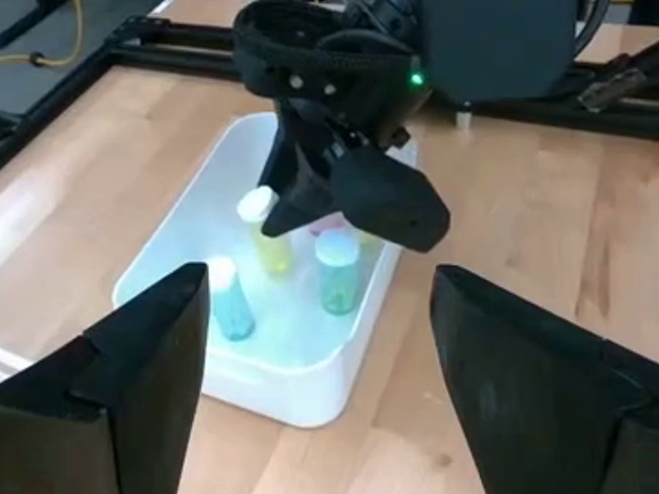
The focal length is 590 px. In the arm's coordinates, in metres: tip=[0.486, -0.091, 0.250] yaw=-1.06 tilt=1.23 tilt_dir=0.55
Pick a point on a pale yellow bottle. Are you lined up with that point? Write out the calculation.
Pale yellow bottle: pixel (253, 202)
Going straight down, the gripper lands: below the image
Error right in the image ≈ -0.038 m
Error up in the image ≈ 0.231 m
Image right, in the arm's axes = (cos(yaw), sin(yaw)) = (cos(-1.06), sin(-1.06)) = (0.489, -0.872)
Image up, in the arm's axes = (-sin(yaw), cos(yaw)) = (0.872, 0.489)
Move = error right × image right + error up × image up = -0.038 × (0.489, -0.872) + 0.231 × (0.872, 0.489) = (0.183, 0.146) m
Target = tip + move = (0.486, -0.091) + (0.183, 0.146) = (0.669, 0.055) m
Length of the move = √(0.183² + 0.146²) = 0.234 m
Lined up (within 0.02 m)? 0.234 ≥ 0.02, so no
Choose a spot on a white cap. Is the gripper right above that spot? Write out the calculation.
White cap: pixel (339, 247)
Going straight down, the gripper lands: below the image
Error right in the image ≈ 0.015 m
Error up in the image ≈ 0.190 m
Image right, in the arm's axes = (cos(yaw), sin(yaw)) = (cos(-1.06), sin(-1.06)) = (0.489, -0.872)
Image up, in the arm's axes = (-sin(yaw), cos(yaw)) = (0.872, 0.489)
Move = error right × image right + error up × image up = 0.015 × (0.489, -0.872) + 0.190 × (0.872, 0.489) = (0.173, 0.080) m
Target = tip + move = (0.486, -0.091) + (0.173, 0.080) = (0.659, -0.011) m
Length of the move = √(0.173² + 0.080²) = 0.191 m
Lined up (within 0.02 m)? 0.191 ≥ 0.02, so no
